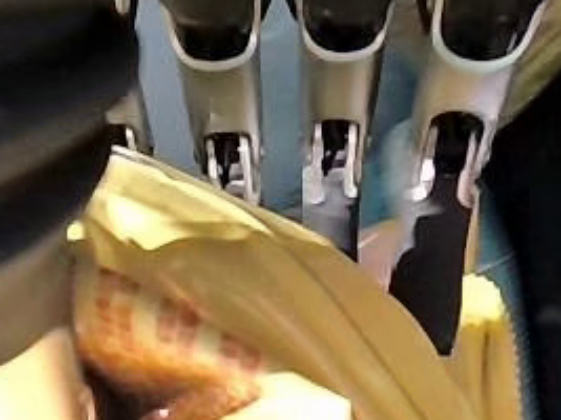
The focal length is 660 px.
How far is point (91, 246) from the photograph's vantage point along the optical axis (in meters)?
0.090

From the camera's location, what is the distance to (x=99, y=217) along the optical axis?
0.095 meters

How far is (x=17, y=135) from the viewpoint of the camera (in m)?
0.057

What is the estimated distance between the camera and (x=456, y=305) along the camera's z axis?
0.433ft

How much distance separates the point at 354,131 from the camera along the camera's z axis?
0.146m

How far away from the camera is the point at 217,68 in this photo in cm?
13.2

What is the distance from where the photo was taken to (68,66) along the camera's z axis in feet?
0.196

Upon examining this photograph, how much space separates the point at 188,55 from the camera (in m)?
0.127

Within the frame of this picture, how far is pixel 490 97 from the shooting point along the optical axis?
5.02 inches
